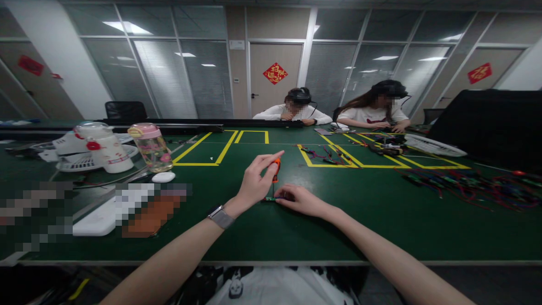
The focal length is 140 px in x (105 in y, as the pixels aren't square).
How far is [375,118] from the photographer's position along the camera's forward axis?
1.411 meters

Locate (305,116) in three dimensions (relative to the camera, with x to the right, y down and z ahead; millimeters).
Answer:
(341, -473, 1371)

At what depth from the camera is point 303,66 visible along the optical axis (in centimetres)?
247.7

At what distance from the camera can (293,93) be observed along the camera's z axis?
1102 millimetres

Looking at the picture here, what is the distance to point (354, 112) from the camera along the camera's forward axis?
54.40 inches

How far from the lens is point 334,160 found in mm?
632

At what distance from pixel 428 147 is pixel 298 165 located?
711mm

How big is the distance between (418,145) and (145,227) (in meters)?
1.210

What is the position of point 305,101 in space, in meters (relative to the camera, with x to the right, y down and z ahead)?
(0.273, -0.541, 1.105)

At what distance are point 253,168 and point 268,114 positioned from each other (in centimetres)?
109.0

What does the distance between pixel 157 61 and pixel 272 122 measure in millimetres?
3391

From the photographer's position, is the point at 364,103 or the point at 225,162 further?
the point at 364,103

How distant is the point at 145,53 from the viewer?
7.949 feet

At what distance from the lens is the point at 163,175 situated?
0.451m

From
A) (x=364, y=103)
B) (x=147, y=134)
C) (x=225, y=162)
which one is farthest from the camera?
(x=364, y=103)

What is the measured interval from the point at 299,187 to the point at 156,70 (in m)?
4.158

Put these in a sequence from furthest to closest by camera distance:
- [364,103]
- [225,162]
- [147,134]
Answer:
1. [364,103]
2. [225,162]
3. [147,134]

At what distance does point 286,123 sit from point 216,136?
0.604 m

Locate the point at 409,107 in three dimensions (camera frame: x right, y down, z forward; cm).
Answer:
(375.6, -165.4, 391.0)

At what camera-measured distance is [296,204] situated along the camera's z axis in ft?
1.093

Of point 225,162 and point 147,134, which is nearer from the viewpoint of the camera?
point 147,134

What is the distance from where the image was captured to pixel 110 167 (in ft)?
1.480
